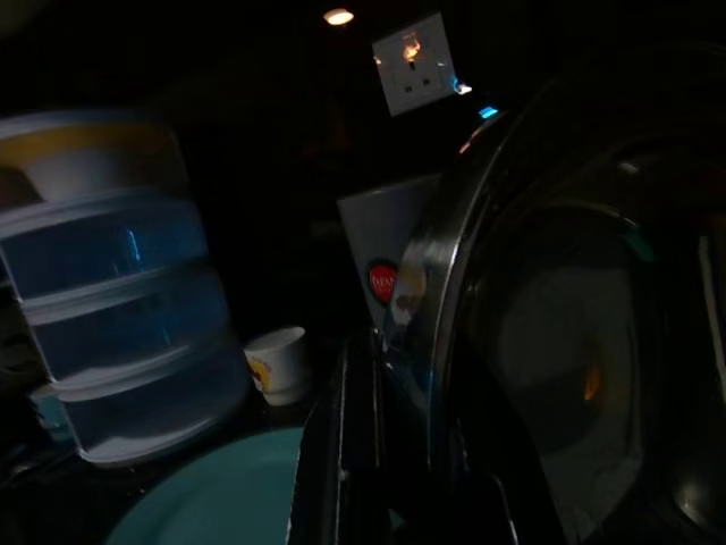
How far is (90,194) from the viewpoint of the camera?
1.670 feet

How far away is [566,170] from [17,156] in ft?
1.90

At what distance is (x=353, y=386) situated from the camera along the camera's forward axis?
0.240ft

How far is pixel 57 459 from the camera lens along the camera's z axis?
64.7 cm

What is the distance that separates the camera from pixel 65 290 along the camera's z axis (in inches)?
20.64

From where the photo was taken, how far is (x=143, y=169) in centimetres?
53.7

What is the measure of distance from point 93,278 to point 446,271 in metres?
0.57

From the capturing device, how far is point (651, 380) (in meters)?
0.16

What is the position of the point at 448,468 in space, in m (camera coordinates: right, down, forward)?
(0.013, 0.030, 0.069)

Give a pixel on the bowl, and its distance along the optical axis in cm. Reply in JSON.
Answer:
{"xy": [566, 341], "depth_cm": 14.8}

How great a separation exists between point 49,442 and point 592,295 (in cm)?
84.6

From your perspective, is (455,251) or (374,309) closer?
(455,251)

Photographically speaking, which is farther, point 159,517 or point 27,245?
point 27,245

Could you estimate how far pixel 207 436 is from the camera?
1.911 ft

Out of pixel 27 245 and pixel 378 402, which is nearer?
pixel 378 402

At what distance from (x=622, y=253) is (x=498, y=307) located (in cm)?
5.4

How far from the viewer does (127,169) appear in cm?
52.7

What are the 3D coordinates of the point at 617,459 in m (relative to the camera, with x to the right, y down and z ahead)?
(0.088, 0.066, 0.156)
